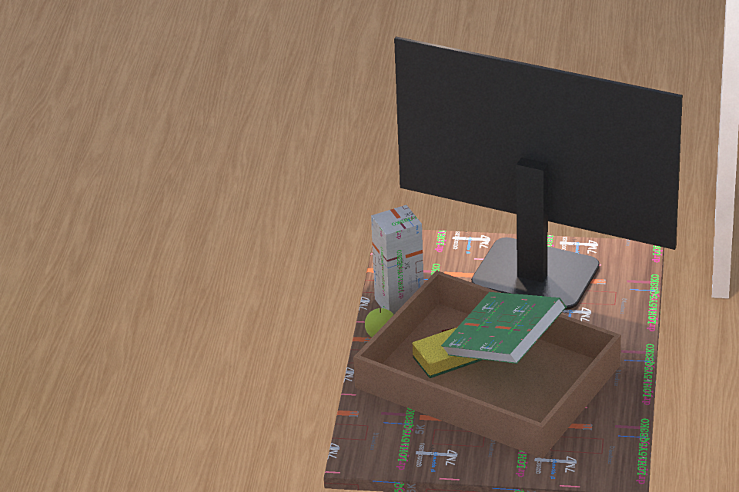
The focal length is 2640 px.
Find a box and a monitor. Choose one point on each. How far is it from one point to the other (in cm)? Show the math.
Box: at (396, 257), depth ≈ 500.4 cm
Monitor: at (538, 157), depth ≈ 499.8 cm
Difference across the image ≈ 32.8 cm
Depth difference = 500.4 − 499.8 = 0.6 cm
Distance = √(difference across the image² + depth difference²) = √(32.8² + 0.6²) = 32.8 cm
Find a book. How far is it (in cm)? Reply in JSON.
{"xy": [503, 327], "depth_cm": 483.0}
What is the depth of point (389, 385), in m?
4.868
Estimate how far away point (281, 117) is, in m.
7.188
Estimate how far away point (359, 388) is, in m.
4.919
